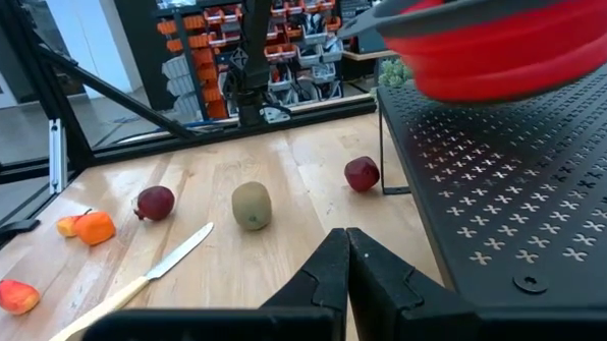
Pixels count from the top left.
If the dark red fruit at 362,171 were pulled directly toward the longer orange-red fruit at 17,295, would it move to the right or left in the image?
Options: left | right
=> left
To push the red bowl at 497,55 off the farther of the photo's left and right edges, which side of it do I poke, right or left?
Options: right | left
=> right
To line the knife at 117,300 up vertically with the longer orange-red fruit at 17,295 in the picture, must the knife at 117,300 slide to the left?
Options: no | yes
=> yes
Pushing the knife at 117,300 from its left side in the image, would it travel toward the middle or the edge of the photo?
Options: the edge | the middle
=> the middle
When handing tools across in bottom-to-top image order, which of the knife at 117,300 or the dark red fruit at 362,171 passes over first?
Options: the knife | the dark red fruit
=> the knife
